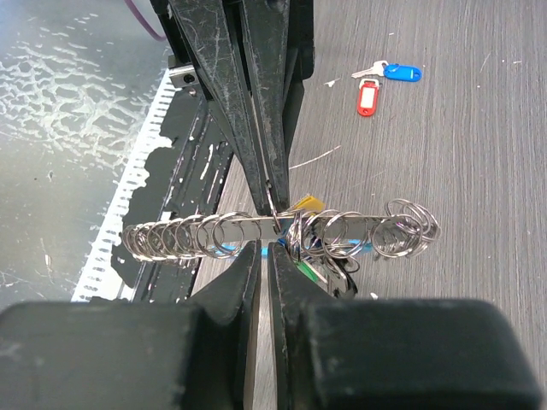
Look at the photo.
<question>Compute the depth of pixel (316,108) in camera coordinates.
[1] 20.0cm [2] 43.5cm</question>
<answer>2</answer>
<question>Tell me how much more distant pixel (244,289) is than pixel (220,394).
[1] 7.5cm [2] 4.7cm [3] 2.9cm</question>
<answer>3</answer>
<question>What's the depth of pixel (15,263) in this frame?
[1] 59.4cm [2] 90.9cm [3] 38.8cm [4] 139.1cm</question>
<answer>3</answer>
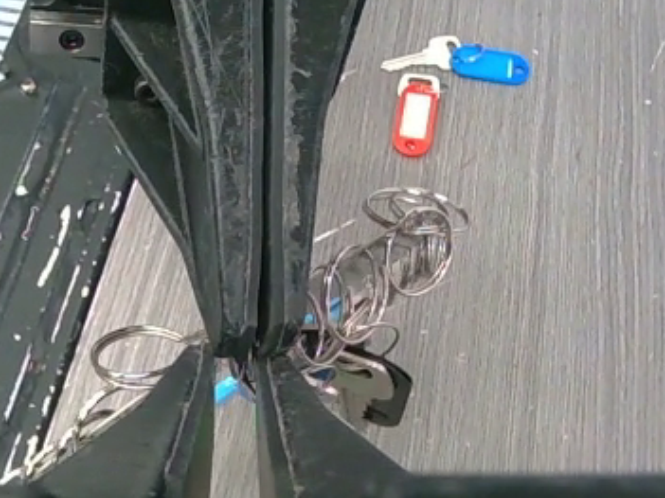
<question>Compute the depth of pixel (44,267) in camera coordinates.
[1] 119.3cm [2] 38.8cm [3] 68.1cm</question>
<answer>2</answer>
<question>What's the depth of pixel (336,197) in this frame?
[1] 74.4cm [2] 129.9cm [3] 42.6cm</question>
<answer>3</answer>
